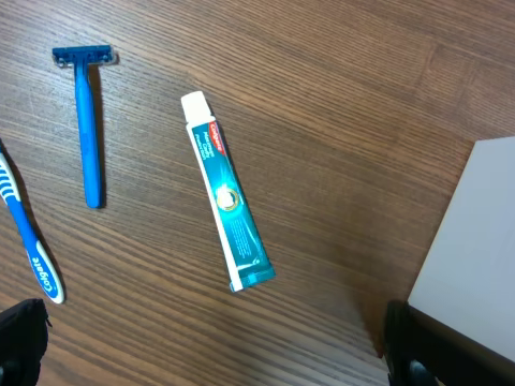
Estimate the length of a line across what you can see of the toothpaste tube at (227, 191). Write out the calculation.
Physical size ≈ 14.3 cm
Edge pixels: (200, 91), (253, 284)
Size in the image = √((253 - 200)² + (284 - 91)²) = 200 px
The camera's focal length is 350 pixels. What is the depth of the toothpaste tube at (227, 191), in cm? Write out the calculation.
Depth = focal length × physical size / size in the image = 350 × 14.3 / 200 = 25.0 cm
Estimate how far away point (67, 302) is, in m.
0.26
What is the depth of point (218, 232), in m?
0.26
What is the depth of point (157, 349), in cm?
26.3
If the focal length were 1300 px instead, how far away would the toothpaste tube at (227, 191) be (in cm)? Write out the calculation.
Depth = focal length × physical size / size in the image = 1300 × 14.3 / 200 = 93.0 cm
